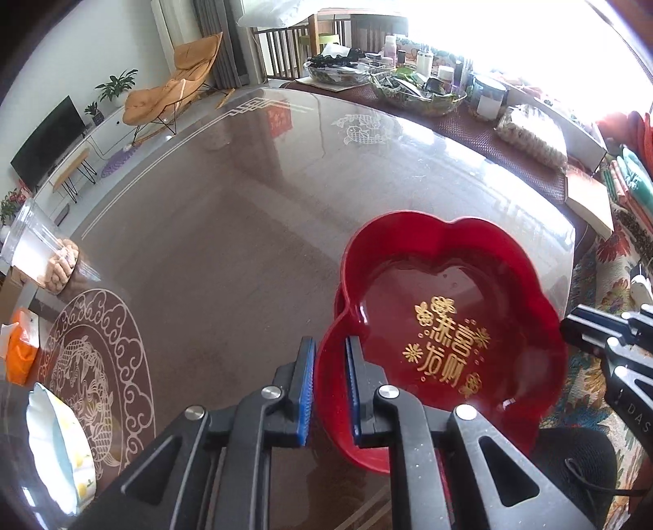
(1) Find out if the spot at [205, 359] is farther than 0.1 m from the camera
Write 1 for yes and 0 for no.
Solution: 1
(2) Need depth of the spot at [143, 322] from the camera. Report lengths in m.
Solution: The camera is 0.210 m from the spot at [143, 322].
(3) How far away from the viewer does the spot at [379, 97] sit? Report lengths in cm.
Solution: Roughly 48.6 cm from the viewpoint.
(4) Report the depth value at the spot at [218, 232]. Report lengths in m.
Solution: I'd estimate 0.254 m.
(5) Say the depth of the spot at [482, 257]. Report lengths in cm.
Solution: 16.6 cm or so.
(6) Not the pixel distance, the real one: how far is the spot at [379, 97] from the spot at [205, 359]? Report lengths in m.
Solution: Looks like 0.637 m.
